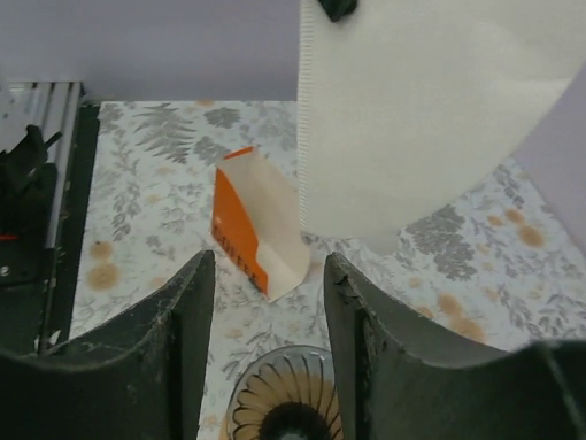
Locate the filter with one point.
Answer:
(449, 105)

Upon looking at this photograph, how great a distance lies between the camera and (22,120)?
45.6 centimetres

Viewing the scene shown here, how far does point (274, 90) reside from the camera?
874 mm

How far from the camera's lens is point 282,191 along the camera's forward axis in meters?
0.539

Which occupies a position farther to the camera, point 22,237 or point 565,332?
point 565,332

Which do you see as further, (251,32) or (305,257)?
(251,32)

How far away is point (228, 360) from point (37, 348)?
0.206 meters

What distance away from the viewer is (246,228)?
1.655 feet

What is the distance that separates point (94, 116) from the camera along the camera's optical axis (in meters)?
0.727

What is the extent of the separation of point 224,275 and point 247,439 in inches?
10.26

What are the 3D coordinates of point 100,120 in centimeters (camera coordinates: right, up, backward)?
(-31.5, 16.4, -71.9)

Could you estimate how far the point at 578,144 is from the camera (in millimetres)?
676

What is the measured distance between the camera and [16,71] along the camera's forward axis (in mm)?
734

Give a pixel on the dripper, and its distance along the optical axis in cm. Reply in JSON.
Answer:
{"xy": [288, 427], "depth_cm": 37.5}

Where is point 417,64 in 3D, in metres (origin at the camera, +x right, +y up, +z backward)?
(0.041, 0.051, -0.149)

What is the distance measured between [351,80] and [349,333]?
0.111m

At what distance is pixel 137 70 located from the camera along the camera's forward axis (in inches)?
30.73

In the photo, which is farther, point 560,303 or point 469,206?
point 469,206

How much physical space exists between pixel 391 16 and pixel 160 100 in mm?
756
